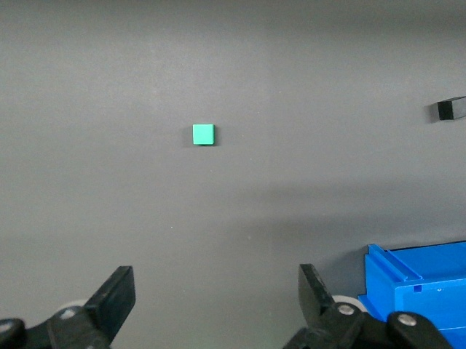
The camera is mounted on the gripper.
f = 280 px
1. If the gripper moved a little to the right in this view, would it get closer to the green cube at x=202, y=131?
no
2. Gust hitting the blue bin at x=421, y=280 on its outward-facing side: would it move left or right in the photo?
left
